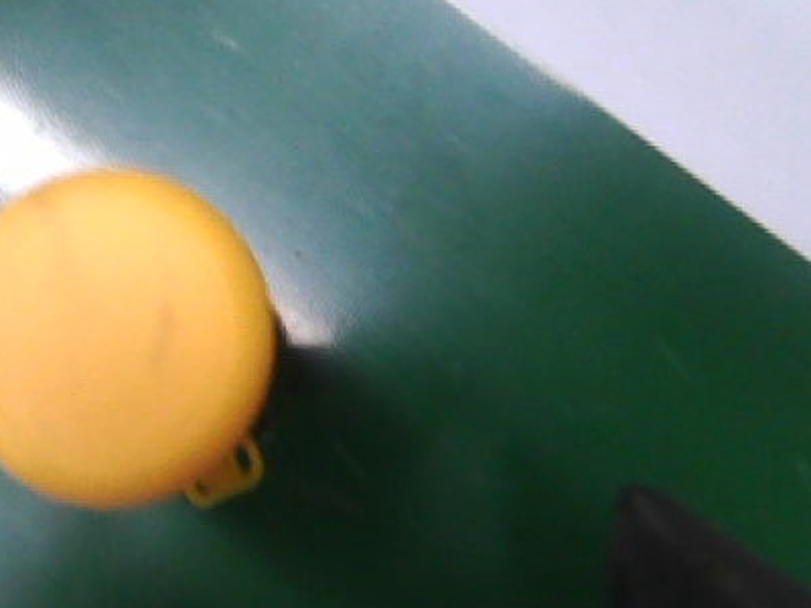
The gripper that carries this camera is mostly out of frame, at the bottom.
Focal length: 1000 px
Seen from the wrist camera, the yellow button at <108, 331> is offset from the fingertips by 0.8in to the left.
